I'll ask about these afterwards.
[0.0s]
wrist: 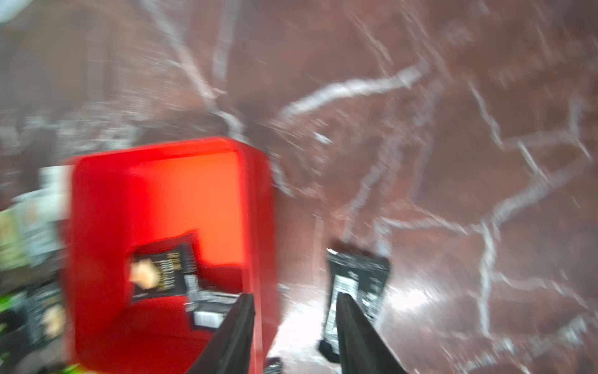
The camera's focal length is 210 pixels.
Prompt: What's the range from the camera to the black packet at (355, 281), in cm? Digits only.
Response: 17.7

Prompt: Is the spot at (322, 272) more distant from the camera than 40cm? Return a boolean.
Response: false

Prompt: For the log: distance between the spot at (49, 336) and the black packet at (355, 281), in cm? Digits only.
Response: 38.0

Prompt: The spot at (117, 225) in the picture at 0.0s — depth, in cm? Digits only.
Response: 23.8

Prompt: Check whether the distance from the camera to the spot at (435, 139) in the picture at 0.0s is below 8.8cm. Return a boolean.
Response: false

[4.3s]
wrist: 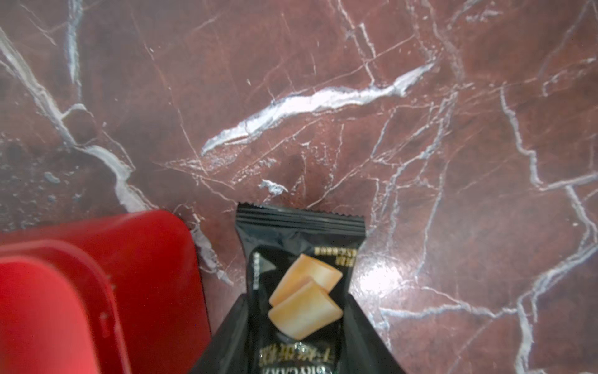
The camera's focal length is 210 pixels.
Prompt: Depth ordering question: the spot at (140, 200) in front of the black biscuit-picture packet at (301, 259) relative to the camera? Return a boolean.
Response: false

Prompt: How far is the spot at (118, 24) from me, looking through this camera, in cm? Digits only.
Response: 11.8

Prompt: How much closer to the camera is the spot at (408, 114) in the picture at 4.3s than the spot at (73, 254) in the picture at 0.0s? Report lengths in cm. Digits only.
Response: 8.7

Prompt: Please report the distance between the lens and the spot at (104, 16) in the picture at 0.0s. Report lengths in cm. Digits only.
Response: 27.1

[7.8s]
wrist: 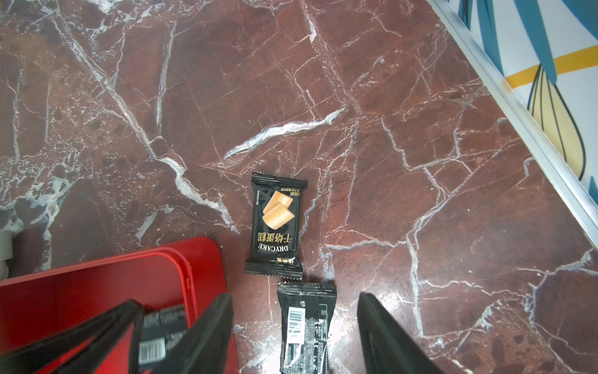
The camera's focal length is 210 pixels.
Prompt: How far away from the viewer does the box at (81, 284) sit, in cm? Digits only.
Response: 22.1

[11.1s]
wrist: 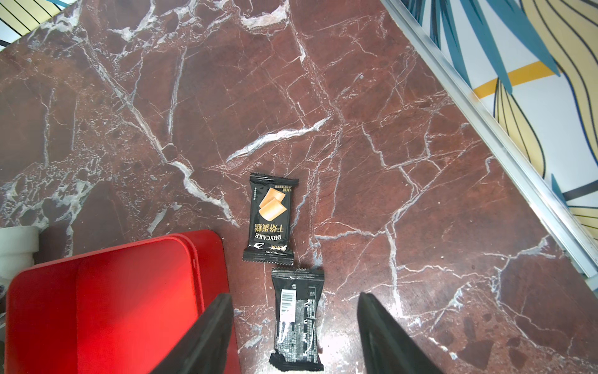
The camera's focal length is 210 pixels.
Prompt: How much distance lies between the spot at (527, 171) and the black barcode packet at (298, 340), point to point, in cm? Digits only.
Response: 32.7

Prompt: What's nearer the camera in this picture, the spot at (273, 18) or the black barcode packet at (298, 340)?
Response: black barcode packet at (298, 340)

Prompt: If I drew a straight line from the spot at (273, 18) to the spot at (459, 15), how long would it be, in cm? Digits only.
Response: 22.4

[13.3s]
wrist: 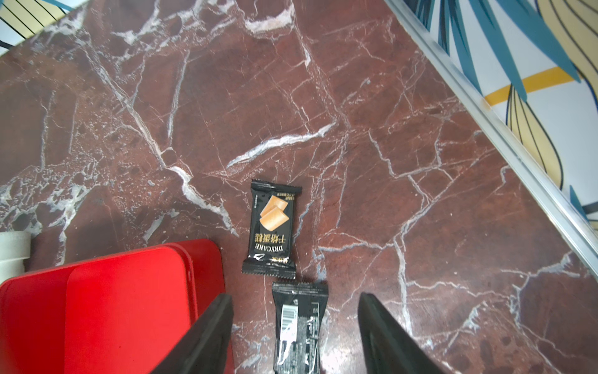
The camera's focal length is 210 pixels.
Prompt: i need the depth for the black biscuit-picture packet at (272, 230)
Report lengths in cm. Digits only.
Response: 21.1

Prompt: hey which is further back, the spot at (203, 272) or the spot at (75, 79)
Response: spot at (75, 79)

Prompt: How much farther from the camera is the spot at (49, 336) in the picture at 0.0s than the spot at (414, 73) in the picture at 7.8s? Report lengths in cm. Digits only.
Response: 5.4

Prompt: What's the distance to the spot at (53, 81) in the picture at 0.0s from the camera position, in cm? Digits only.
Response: 29.2

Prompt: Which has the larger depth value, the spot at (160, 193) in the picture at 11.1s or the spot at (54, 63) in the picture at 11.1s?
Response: spot at (54, 63) in the picture at 11.1s

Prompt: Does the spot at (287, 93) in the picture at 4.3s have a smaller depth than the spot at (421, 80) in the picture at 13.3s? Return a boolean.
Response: true

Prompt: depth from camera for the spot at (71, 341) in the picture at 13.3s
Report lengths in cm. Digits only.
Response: 22.5

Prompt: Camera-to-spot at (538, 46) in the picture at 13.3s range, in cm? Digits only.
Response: 19.7

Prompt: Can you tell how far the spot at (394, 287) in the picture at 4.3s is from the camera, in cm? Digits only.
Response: 11.9

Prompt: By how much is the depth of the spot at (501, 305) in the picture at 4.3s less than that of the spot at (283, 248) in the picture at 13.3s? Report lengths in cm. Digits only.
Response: 9.0

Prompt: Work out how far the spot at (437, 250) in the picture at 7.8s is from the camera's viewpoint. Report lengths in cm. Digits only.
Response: 19.3

